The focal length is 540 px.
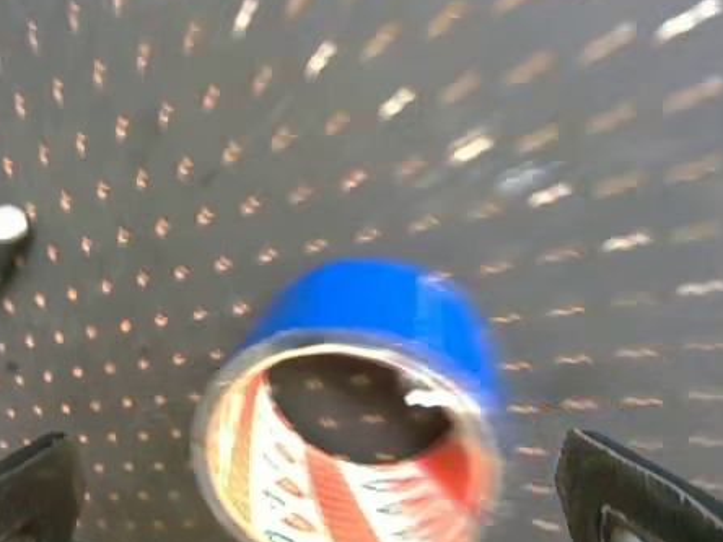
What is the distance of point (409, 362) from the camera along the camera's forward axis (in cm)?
13.4

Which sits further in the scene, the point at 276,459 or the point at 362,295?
the point at 276,459

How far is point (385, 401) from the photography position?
198mm

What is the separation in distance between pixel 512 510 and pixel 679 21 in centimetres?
17.3

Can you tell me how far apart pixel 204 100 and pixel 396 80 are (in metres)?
0.063

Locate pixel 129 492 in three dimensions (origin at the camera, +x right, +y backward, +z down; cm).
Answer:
(-11.8, -26.1, 11.3)

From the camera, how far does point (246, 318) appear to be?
0.202m

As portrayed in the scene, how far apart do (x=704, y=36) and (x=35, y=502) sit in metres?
0.174

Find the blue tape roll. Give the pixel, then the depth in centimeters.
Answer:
(365, 388), 19.7 centimeters

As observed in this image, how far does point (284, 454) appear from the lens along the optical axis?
0.192m

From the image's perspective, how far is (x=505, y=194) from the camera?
0.538 ft

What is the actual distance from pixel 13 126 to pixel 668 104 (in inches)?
8.43

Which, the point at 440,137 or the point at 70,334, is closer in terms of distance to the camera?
the point at 440,137

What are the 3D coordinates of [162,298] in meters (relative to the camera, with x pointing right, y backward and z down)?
(-0.080, -0.208, 0.011)

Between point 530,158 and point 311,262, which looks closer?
point 530,158

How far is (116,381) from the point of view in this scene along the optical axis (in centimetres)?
23.1

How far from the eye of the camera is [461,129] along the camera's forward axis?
0.521 feet

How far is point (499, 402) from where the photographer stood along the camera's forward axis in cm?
19.3
